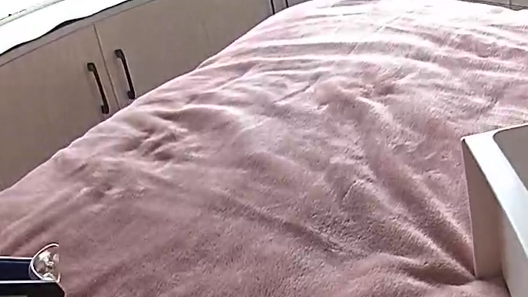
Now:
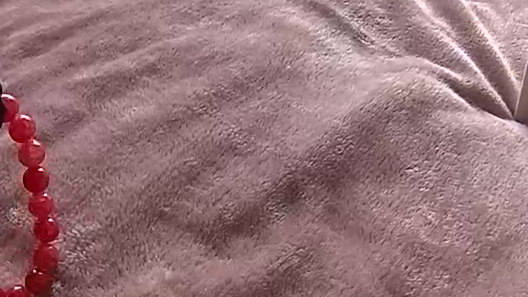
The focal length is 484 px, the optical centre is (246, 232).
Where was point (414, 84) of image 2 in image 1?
[376, 286]
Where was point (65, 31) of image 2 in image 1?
[90, 289]
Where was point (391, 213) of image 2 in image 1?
out of view
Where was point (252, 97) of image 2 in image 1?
out of view
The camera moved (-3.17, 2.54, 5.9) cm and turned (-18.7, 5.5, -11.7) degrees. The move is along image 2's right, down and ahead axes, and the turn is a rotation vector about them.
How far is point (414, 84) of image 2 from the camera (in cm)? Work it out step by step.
In image 1: (376, 286)
Lens distortion: too large to triangulate
Depth ≈ 21.8 cm
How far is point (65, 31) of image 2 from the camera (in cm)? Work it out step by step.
In image 1: (90, 289)
Lens distortion: too large to triangulate
Depth ≈ 24.8 cm
